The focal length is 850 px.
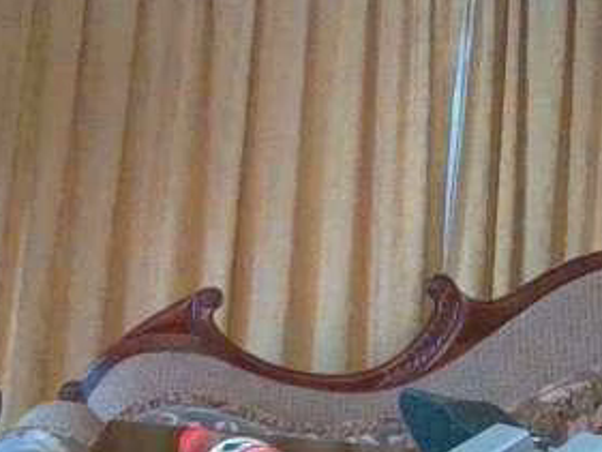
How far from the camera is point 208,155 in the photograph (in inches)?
100.67

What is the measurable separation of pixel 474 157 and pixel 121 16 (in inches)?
45.42

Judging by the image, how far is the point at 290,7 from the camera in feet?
8.527

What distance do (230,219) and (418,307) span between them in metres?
0.605

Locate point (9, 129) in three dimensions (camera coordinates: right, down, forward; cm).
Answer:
(-89.5, -29.8, 249.5)

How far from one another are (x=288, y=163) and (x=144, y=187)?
17.36 inches

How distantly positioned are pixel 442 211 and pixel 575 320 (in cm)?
62.5

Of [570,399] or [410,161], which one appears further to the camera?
[410,161]

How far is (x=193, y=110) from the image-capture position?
2.558 meters

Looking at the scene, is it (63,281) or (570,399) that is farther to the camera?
(63,281)

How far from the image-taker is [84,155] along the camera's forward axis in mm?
2520

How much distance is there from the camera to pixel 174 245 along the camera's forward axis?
253.6cm

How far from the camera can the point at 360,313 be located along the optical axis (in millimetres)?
2606

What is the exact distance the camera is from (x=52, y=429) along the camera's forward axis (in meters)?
1.655

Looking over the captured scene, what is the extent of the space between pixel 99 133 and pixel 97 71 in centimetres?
19.3

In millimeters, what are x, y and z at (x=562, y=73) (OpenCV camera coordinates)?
(783, -467, 2725)

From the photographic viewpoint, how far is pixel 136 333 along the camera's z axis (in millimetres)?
2014

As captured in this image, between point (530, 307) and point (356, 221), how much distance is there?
25.21 inches

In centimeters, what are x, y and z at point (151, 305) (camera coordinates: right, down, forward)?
(-45.2, 23.8, 250.7)

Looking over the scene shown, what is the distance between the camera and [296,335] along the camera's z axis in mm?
2601
